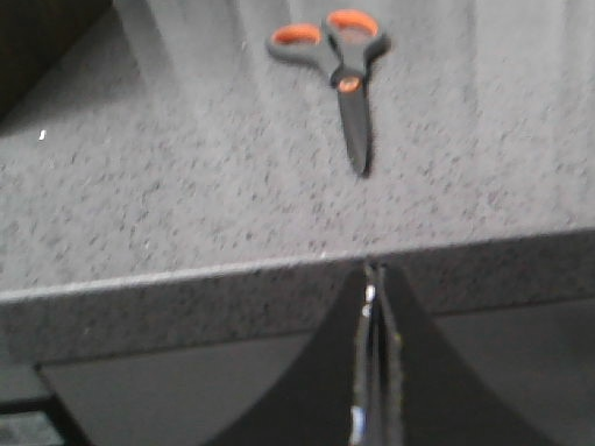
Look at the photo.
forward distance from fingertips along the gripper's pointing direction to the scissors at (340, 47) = 27 centimetres
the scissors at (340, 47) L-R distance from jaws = 2 centimetres to the left
